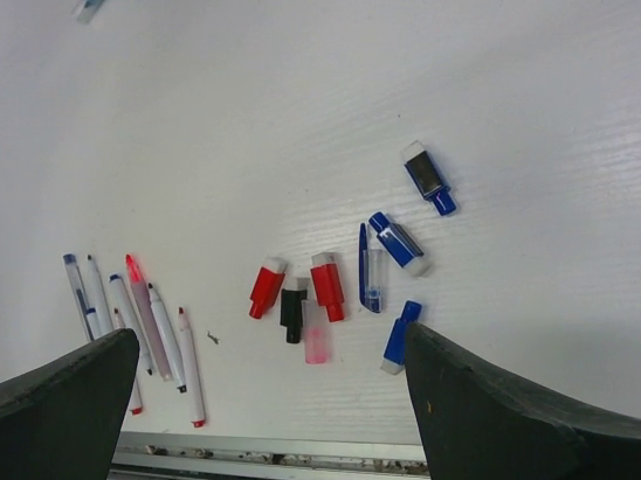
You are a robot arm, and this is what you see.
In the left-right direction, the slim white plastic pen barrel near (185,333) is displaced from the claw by 6.8 centimeters to the left.
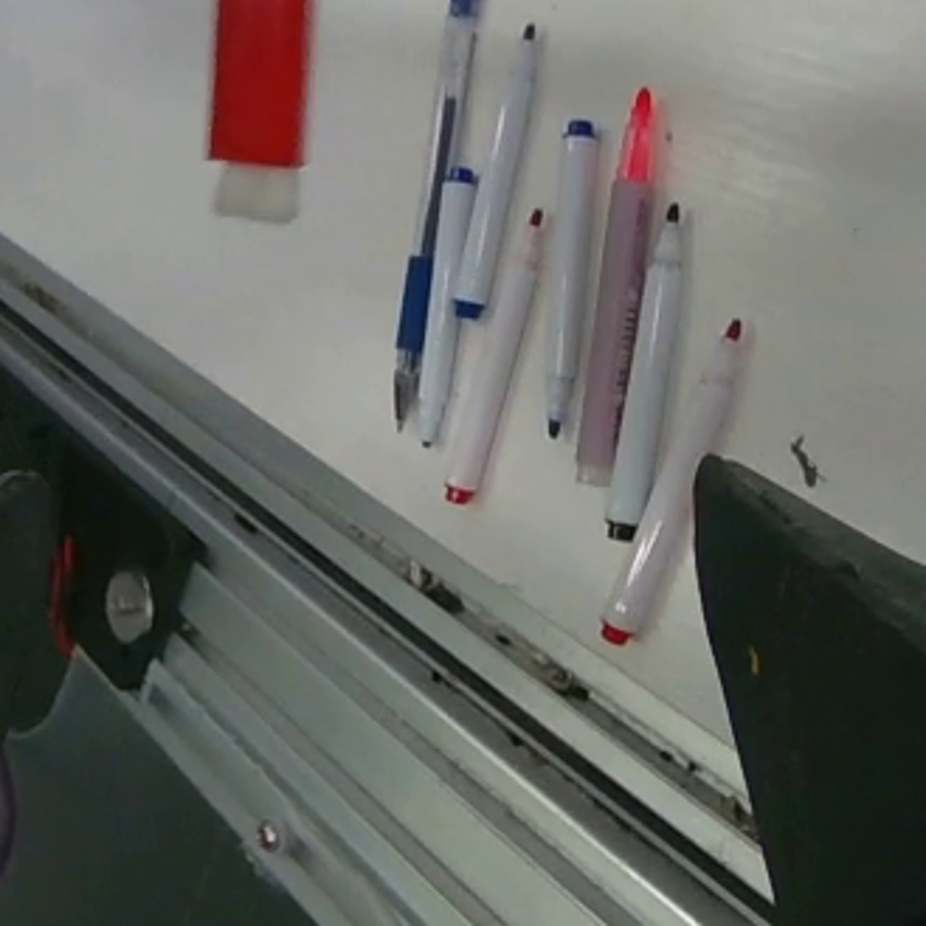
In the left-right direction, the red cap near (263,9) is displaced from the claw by 1.3 centimeters to the left.
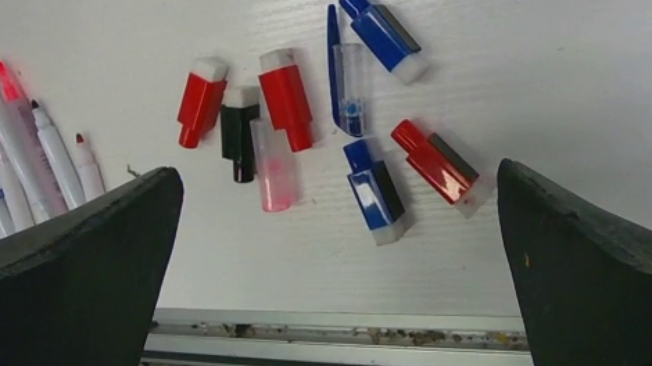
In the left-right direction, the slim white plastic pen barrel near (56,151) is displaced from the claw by 15.1 centimeters to the left.
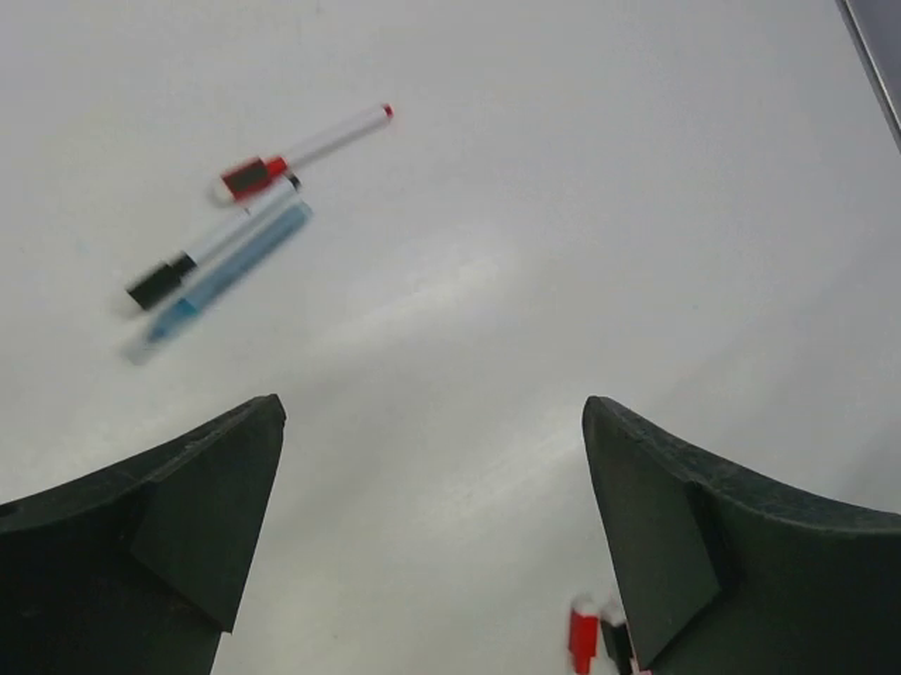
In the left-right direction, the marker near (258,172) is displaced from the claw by 9.7 centimeters to the left.
